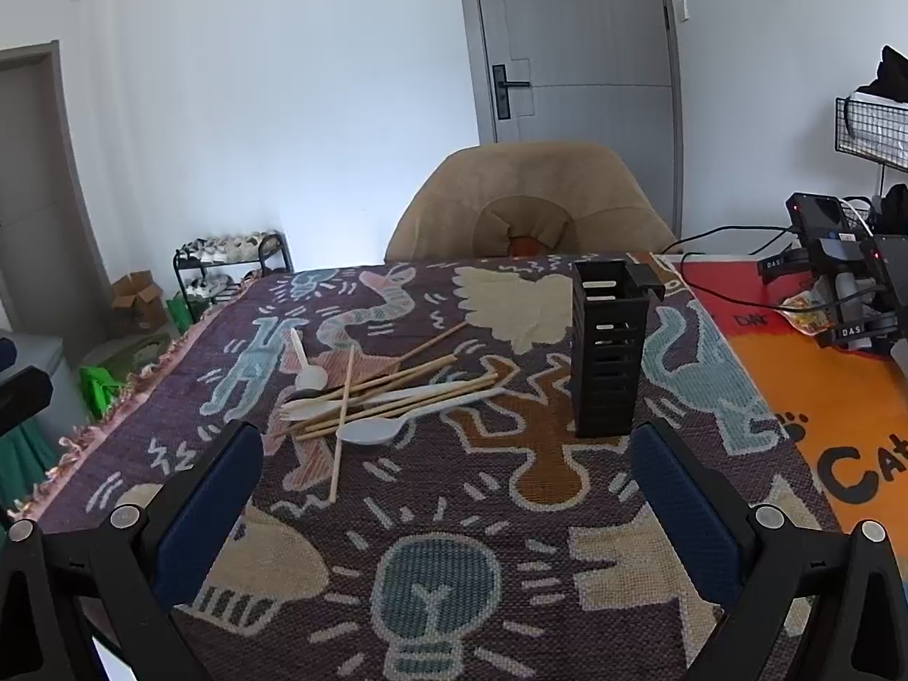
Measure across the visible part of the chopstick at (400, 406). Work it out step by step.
Physical size ≈ 19.5 cm
Endpoints: (296, 439), (496, 377)
Size in the image = √((496 − 296)² + (439 − 377)²) = 209 px
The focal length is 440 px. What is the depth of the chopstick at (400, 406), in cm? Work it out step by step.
Depth = focal length × physical size / size in the image = 440 × 19.5 / 209 = 41.1 cm
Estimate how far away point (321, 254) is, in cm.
212.1
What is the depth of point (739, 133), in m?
1.082
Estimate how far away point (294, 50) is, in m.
1.672
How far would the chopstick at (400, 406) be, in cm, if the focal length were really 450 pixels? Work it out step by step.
Depth = focal length × physical size / size in the image = 450 × 19.5 / 209 = 42.0 cm
